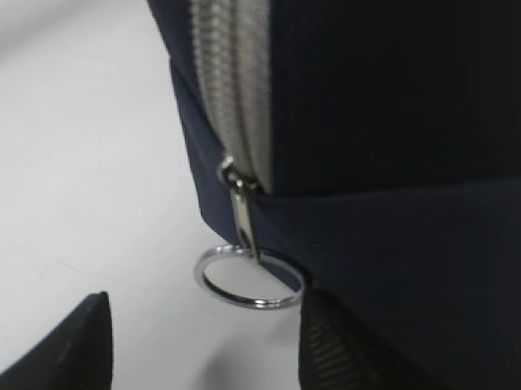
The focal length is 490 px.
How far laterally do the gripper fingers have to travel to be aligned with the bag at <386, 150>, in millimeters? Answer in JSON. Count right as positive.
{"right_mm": 29}
